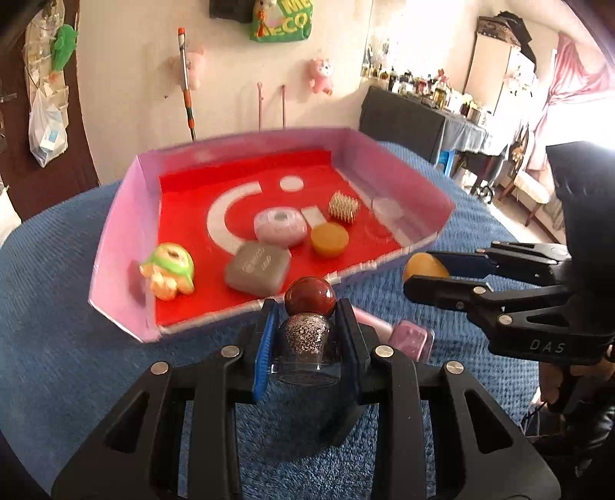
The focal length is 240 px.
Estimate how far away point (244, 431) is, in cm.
11.6
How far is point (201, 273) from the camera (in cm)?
20.2
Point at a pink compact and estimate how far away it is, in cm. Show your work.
Pixel: (280, 226)
Edge pixels: (254, 227), (306, 227)
Size in pixels = 306 - 254 = 52 px
True size: about 5.1 cm
Depth = focal length * true size / size in pixels = 240 * 5.1 / 52 = 23.5 cm
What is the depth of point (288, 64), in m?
1.069
